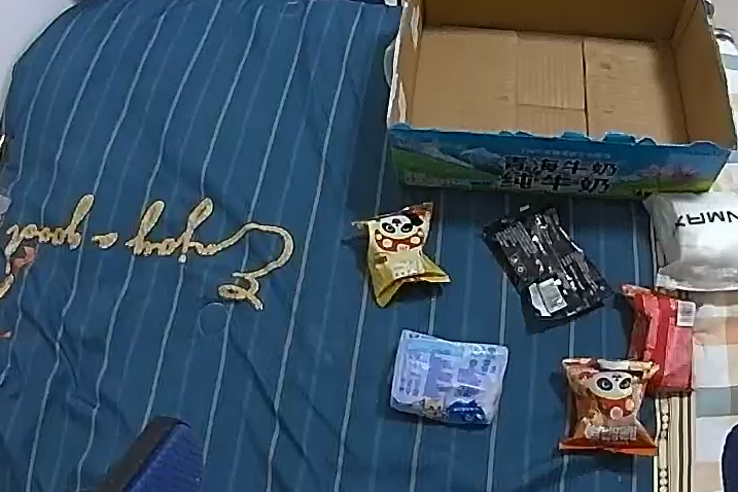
To reach the red packet at pixel column 662, row 336, the light blue packet at pixel column 447, row 379 would have to move horizontally in the image, toward the right.
For horizontal centring in the image, the white pouch has to move to the left.
Toward the black packet at pixel column 548, row 265, the empty open cardboard box at pixel column 557, row 73 needs a camera-frame move of 3.0 cm left, 22.2 cm down and 12.1 cm back.
The photo shows the yellow panda bag at pixel column 399, row 250, relative to the white pouch, on the left.
